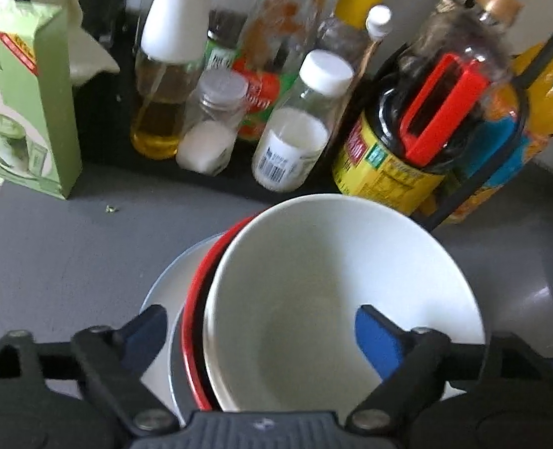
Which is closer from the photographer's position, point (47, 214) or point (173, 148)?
point (47, 214)

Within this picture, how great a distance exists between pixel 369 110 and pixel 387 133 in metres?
0.029

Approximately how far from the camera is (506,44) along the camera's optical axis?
0.235 m

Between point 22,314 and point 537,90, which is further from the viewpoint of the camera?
point 537,90

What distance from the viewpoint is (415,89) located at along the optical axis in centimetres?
27.7

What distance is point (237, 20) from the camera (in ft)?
0.946

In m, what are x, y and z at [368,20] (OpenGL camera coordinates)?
(0.071, 0.154, -0.245)

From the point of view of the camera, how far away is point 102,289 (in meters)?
0.267

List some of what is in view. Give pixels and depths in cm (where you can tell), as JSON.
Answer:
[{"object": "green carton", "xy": [16, 98], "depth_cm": 19.5}, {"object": "grey plate", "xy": [162, 287], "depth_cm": 25.2}, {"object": "grey counter", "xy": [57, 269], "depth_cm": 26.1}, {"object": "white bowl", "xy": [331, 287], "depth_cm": 22.9}, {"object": "red-rimmed bowl", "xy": [197, 287]}, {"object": "soy sauce jug", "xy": [415, 140], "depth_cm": 28.7}]

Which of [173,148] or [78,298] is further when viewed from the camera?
[173,148]

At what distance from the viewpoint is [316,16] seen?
0.262 m

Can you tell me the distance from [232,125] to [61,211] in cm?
16.8

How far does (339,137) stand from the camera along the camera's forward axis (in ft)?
1.160

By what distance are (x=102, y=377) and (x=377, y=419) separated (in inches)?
2.29

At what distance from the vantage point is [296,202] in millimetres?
200

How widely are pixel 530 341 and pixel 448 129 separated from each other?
0.328 m

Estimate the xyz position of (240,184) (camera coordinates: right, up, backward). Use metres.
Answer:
(-0.033, 0.037, -0.337)

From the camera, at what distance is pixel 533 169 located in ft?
1.833
